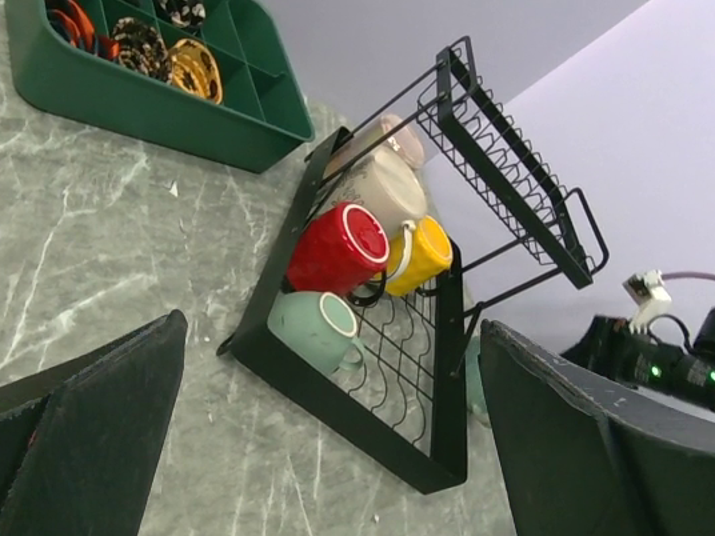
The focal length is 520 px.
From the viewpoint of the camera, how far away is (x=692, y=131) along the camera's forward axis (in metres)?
0.806

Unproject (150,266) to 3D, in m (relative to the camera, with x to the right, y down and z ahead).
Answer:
(-0.184, -0.002, 0.461)

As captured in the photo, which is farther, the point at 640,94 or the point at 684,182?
the point at 640,94

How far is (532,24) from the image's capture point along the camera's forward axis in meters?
0.860

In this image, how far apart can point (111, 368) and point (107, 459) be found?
0.018 m

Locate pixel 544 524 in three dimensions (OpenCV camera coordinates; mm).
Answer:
(35, 48, 98)

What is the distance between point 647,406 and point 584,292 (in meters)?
0.856

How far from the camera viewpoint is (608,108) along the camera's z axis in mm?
895

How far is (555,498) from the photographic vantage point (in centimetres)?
9.4

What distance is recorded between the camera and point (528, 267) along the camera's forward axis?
94.2 cm

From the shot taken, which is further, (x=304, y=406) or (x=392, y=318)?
(x=392, y=318)

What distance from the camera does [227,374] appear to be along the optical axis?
46.7 cm

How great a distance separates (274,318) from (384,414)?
0.186 m

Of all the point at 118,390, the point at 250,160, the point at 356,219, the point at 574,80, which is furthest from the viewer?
the point at 574,80

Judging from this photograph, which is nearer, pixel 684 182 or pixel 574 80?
pixel 684 182

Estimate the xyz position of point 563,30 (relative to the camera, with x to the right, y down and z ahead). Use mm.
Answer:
(352, -407, 889)

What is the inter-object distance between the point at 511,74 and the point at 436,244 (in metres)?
0.473

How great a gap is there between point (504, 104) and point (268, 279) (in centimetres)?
72.0

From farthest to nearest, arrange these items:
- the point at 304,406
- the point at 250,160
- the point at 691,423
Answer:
the point at 250,160 → the point at 304,406 → the point at 691,423

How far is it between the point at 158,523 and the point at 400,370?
34.1cm

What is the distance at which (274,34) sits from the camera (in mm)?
678

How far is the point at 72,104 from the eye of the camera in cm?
45.2

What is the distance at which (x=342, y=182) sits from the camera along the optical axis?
0.605 metres
